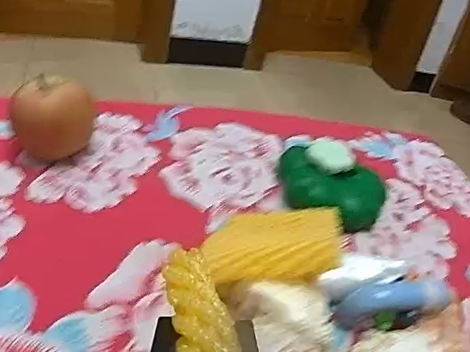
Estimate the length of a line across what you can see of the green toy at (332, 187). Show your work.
Real span ≈ 9.1 cm
Opposite edges: (277, 164), (380, 208)
Apparent span = √((380 − 277)² + (208 − 164)²) = 112 px
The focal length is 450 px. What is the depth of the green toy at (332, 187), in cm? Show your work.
Depth = focal length × real span ÷ apparent span = 450 × 9.1 ÷ 112 = 36.6 cm
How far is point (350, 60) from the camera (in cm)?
238.9
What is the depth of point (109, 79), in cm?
164.0
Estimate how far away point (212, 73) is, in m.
1.842
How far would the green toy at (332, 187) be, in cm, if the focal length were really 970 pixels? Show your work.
Depth = focal length × real span ÷ apparent span = 970 × 9.1 ÷ 112 = 78.8 cm
